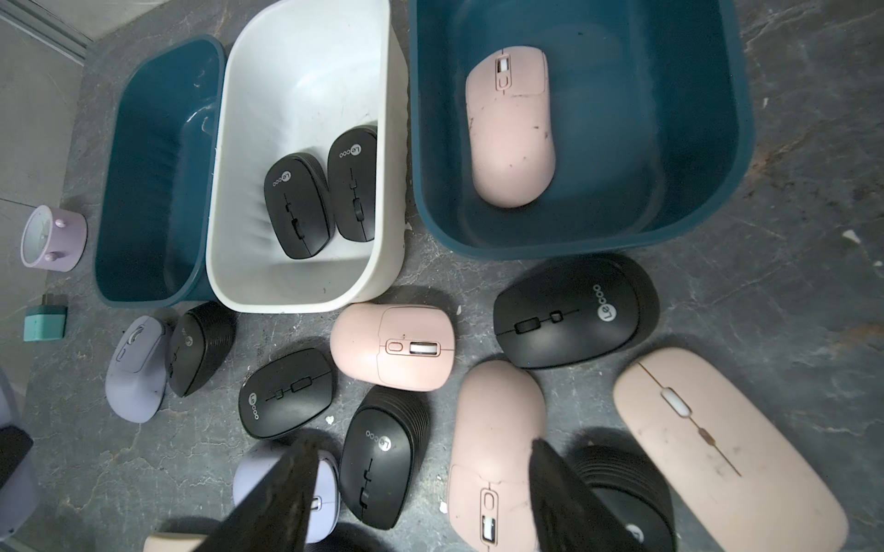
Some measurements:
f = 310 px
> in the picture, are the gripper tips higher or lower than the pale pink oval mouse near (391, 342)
In the picture, the gripper tips appear lower than the pale pink oval mouse near (391, 342).
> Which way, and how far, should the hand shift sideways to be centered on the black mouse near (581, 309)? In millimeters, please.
92 millimeters to the right, approximately.
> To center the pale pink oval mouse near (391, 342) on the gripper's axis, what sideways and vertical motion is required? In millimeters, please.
The gripper should go 26 millimeters to the left and 49 millimeters down.
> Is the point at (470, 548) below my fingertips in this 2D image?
Yes.
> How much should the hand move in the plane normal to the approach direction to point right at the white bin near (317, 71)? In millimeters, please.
To line the gripper up with the white bin near (317, 71) in its own frame, it should move 111 millimeters to the left and 121 millimeters up.
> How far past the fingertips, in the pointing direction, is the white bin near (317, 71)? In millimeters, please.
It's 300 millimeters.
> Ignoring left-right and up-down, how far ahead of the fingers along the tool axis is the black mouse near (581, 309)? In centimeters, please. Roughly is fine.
10 centimeters more.
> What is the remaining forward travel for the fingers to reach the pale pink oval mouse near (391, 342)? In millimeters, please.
Roughly 115 millimeters.
